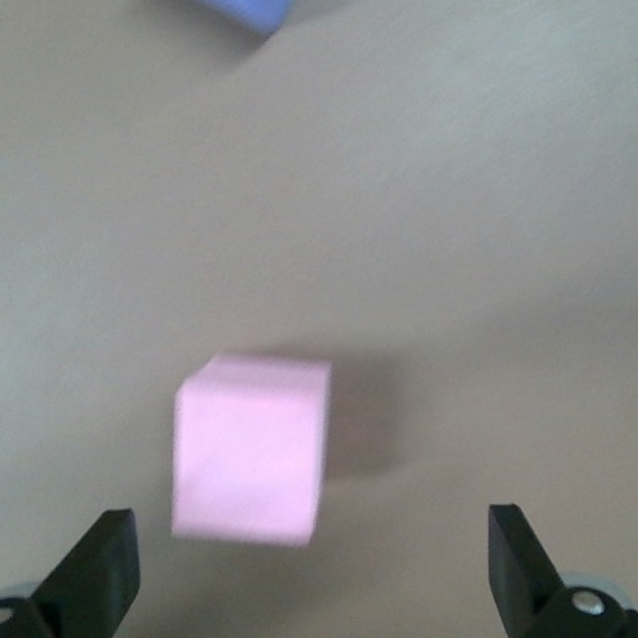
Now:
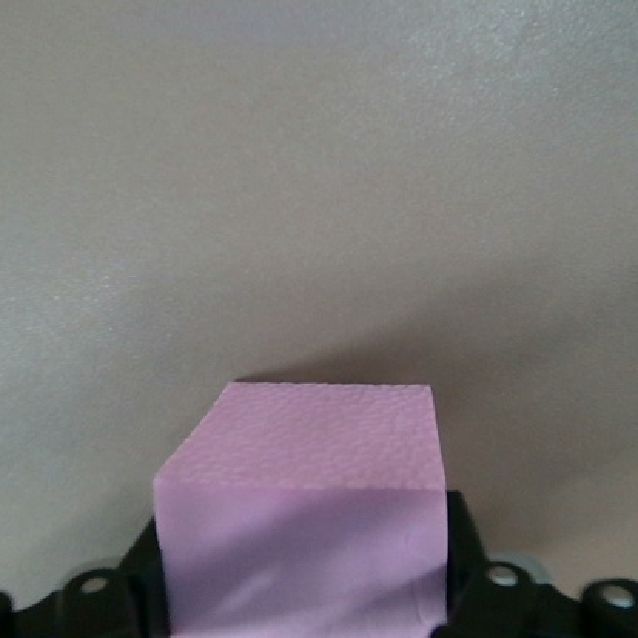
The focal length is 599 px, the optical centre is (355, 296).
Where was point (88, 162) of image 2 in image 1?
[151, 215]
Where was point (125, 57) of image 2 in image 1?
[180, 162]
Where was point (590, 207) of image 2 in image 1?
[423, 269]
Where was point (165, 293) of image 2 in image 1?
[185, 293]
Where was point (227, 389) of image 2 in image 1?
[214, 350]
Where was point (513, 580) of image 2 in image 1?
on the gripper
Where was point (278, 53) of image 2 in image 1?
[264, 170]
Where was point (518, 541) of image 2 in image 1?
[373, 457]
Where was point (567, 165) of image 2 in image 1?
[412, 246]
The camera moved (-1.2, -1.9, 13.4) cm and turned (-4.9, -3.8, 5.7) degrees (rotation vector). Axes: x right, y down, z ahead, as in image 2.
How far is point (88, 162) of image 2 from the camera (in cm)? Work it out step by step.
In image 1: (151, 215)
Lens distortion: small
Without the rotation = (151, 215) rotated by (4.9, 3.8, -5.7) degrees = (182, 183)
Parallax in x = 182 - 88 = 94 px
Pixels from centre = 182 - 355 = -173 px
Depth = (focal length * move right - pixels from centre * move ahead) / parallax = (599 * (-1.2) - (-173) * 13.4) / 94 = (-718.8 - (-2318.2)) / 94 = 1599.4 / 94 = 17.0 cm
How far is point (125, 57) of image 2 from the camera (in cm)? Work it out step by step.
In image 1: (180, 162)
Lens distortion: small
Without the rotation = (180, 162) rotated by (4.9, 3.8, -5.7) degrees = (204, 126)
Parallax in x = 204 - 125 = 79 px
Pixels from centre = 204 - 355 = -151 px
Depth = (focal length * move right - pixels from centre * move ahead) / parallax = (599 * (-1.2) - (-151) * 13.4) / 79 = (-718.8 - (-2023.4)) / 79 = 1304.6 / 79 = 16.5 cm
